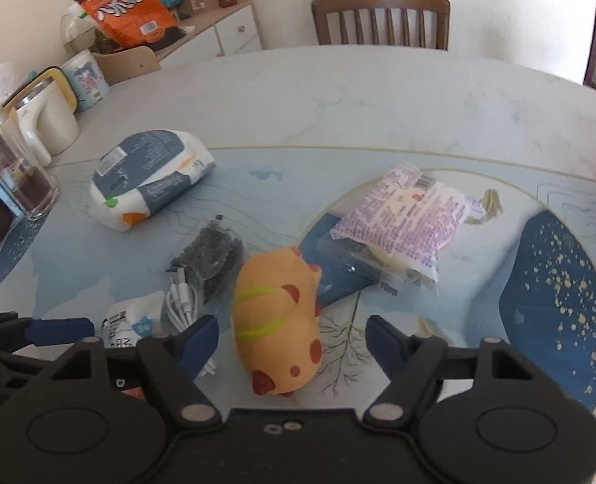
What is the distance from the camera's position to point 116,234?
0.278 meters

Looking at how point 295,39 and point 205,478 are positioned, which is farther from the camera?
point 295,39

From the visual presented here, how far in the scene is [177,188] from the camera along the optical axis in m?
0.270

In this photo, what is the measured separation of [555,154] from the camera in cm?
24.6

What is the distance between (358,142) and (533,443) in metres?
0.290

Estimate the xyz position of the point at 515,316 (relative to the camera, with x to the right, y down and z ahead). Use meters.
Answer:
(0.139, 0.047, 0.167)

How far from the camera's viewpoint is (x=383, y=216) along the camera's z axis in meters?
0.183

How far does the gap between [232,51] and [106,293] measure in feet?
3.023

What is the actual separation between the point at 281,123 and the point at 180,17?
3.234 ft

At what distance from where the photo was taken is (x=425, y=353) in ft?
0.270

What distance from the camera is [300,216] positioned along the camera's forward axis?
0.248 m

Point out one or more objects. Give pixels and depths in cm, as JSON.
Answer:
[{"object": "blue patterned table mat", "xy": [554, 296], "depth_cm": 16.7}, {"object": "plush toy", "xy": [277, 322], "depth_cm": 14.0}]

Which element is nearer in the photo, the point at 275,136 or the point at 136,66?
the point at 275,136

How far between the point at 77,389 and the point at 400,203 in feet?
0.595

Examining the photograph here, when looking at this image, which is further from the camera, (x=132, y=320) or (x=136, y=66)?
(x=136, y=66)

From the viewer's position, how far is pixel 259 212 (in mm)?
258

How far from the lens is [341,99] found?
0.352 meters

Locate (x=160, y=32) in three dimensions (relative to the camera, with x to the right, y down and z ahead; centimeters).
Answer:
(-32.0, -49.3, 58.1)
